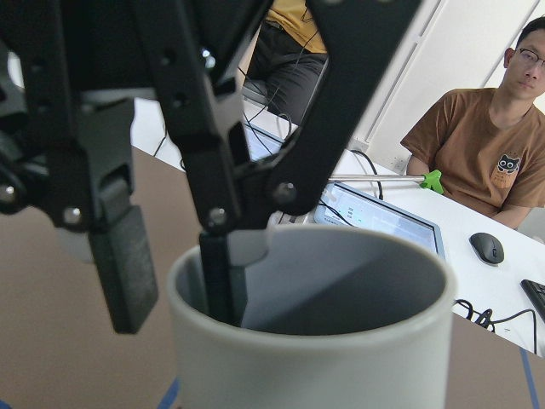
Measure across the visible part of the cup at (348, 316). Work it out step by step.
Actual size ~ 7.6 cm
Opposite edges: (172, 316), (451, 316)
Apparent size = 451 - 172 = 279 px
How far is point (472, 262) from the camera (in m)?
0.949
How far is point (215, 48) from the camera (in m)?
0.102
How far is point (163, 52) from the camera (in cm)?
9.6
